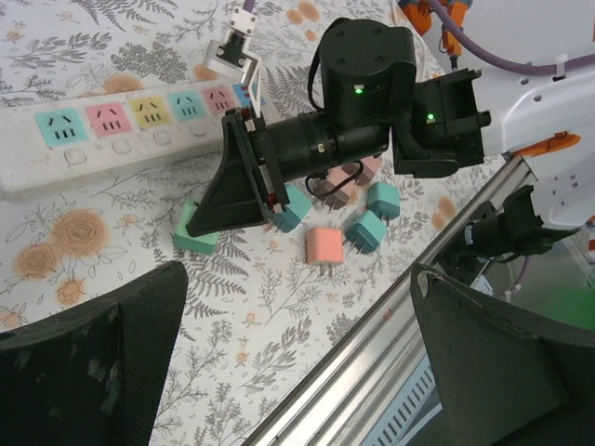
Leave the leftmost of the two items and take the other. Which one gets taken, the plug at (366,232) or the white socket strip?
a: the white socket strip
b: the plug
b
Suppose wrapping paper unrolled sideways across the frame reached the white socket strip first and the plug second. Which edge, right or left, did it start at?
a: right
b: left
b
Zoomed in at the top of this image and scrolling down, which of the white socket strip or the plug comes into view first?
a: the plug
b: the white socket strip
b
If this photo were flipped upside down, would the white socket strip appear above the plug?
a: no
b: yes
a
